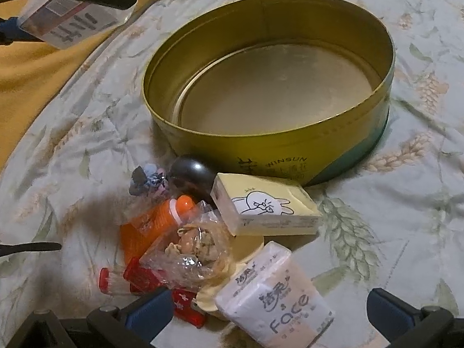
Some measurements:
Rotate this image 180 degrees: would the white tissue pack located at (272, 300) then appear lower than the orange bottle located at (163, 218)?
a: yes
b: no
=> b
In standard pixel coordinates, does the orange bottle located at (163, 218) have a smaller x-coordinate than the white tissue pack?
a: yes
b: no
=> a
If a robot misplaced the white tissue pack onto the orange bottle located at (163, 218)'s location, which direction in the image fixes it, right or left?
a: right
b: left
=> a
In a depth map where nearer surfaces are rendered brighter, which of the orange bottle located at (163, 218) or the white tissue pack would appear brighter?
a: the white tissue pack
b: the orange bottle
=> a
